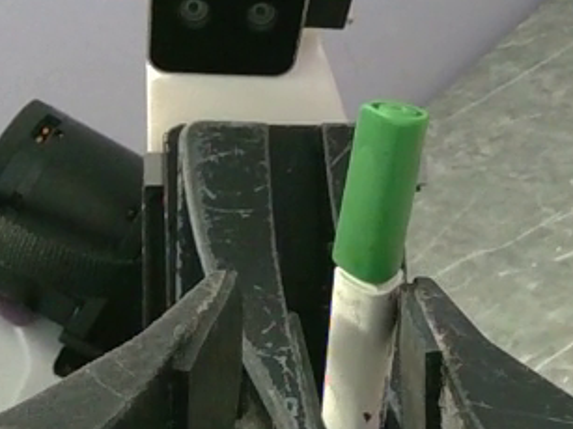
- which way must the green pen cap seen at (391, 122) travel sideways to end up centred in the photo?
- left
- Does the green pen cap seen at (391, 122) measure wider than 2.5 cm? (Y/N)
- N
